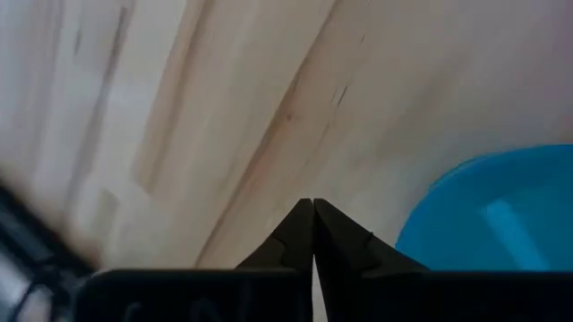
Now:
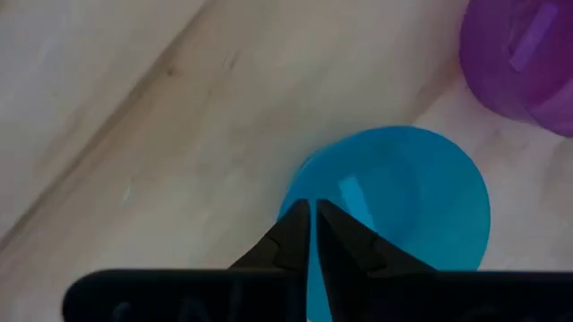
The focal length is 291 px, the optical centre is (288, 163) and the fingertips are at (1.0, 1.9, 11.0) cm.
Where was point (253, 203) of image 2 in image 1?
[379, 227]
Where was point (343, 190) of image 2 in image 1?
[490, 216]
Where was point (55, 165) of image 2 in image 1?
[221, 203]
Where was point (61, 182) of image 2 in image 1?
[226, 215]
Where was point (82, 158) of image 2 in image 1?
[237, 196]
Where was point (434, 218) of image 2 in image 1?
out of view
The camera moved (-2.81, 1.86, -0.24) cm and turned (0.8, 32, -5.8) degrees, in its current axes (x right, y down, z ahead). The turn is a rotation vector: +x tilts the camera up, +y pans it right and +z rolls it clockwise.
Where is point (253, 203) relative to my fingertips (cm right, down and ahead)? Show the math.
Match in image 1: (379, 227)
Lens distortion: small
Corrected for the turn = (379, 227) rotated by (-0.8, -32, 5.8) degrees = (205, 231)
Shift in x = 205 - 253 = -48 px
Pixels from centre = 205 - 288 = -83 px
Depth = (focal length × move right - pixels from centre × move ahead) / shift = (291 × (-2.81) - (-83) × (-0.24)) / (-48) = (-817.71 - 19.92) / (-48) = -837.63 / (-48) = 17.5 cm
Right of the camera = (x - centre x) × depth / focal length = (253 - 288) × 17.5 / 291 = -2.1 cm
Down from the camera = (y - centre y) × depth / focal length = (203 - 163) × 17.5 / 291 = 2.4 cm
Offset = (right, down, depth) - fingertips = (-2.1, 2.4, 17.5) - (1.0, 1.9, 11.0) = (-3.1, 0.5, 6.5) cm
Between the fingers? no
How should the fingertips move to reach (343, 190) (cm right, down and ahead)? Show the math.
Match in image 1: (490, 216)
Lens distortion: small
Corrected for the turn = (490, 216) rotated by (-0.8, -32, 5.8) degrees = (297, 220)
Shift in x = 297 - 343 = -46 px
Pixels from centre = 297 - 288 = 9 px
Depth = (focal length × move right - pixels from centre × move ahead) / shift = (291 × (-2.81) - 9 × (-0.24)) / (-46) = (-817.71 - (-2.16)) / (-46) = -815.55 / (-46) = 17.7 cm
Right of the camera = (x - centre x) × depth / focal length = (343 - 288) × 17.7 / 291 = 3.3 cm
Down from the camera = (y - centre y) × depth / focal length = (190 - 163) × 17.7 / 291 = 1.6 cm
Offset = (right, down, depth) - fingertips = (3.3, 1.6, 17.7) - (1.0, 1.9, 11.0) = (2.3, -0.3, 6.7) cm
Between the fingers? no
